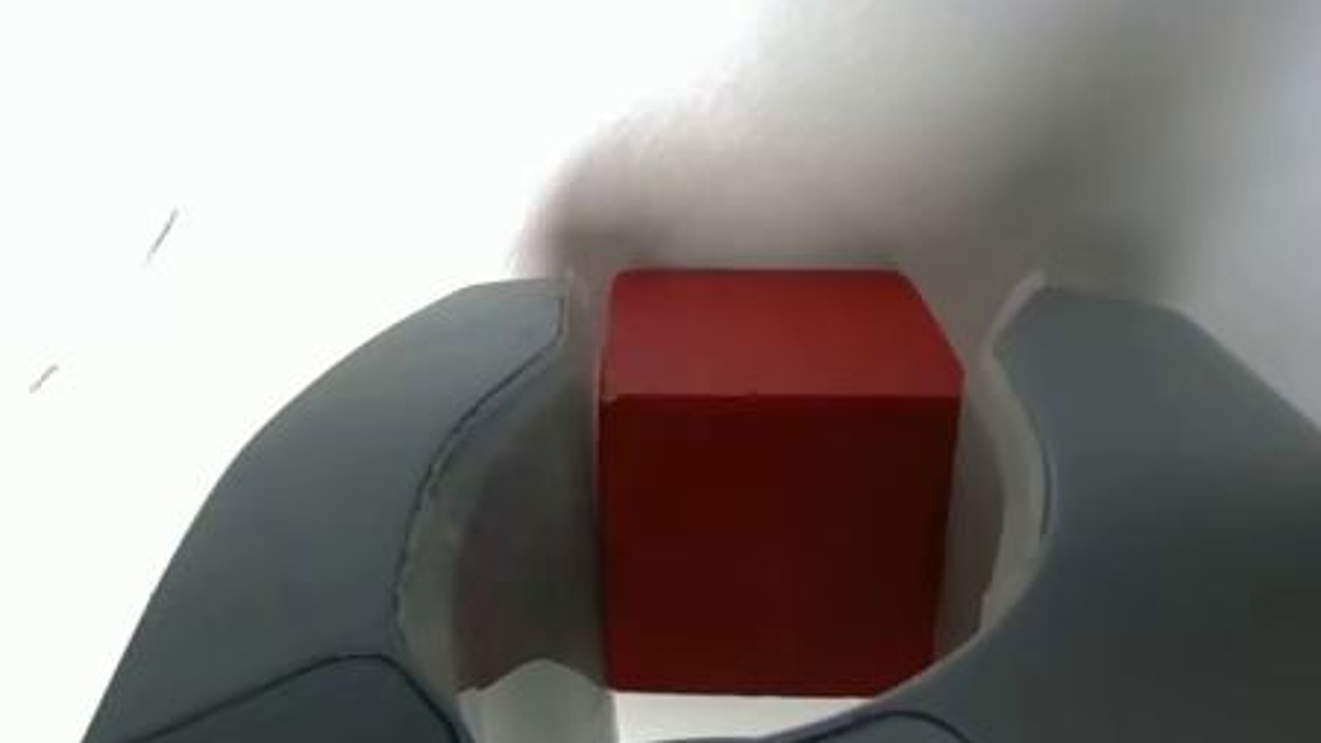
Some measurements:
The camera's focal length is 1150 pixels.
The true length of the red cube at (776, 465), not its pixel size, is 5.2 centimetres.
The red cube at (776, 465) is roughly 3.5 centimetres across.
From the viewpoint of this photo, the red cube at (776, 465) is 11.6 centimetres away.
